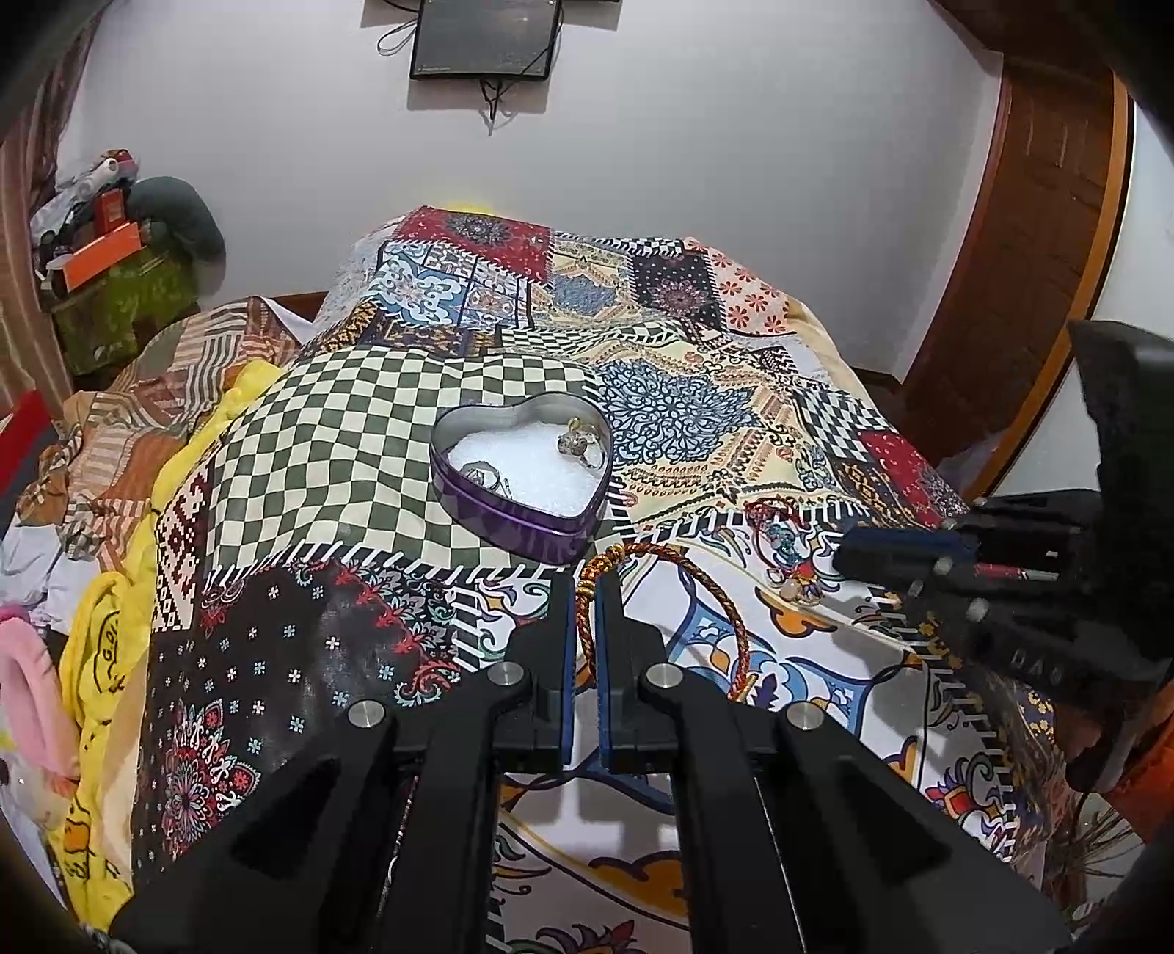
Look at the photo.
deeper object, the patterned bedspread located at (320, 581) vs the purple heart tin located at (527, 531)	The purple heart tin
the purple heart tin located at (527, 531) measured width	9.0 cm
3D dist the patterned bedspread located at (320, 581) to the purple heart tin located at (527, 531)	10.0 cm
